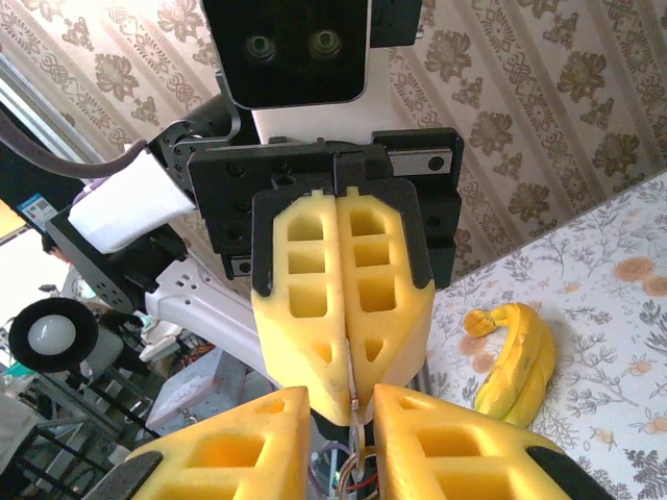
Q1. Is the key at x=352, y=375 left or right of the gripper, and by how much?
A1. Something like 0.3cm right.

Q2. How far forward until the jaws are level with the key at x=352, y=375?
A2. That'd be 0.9cm.

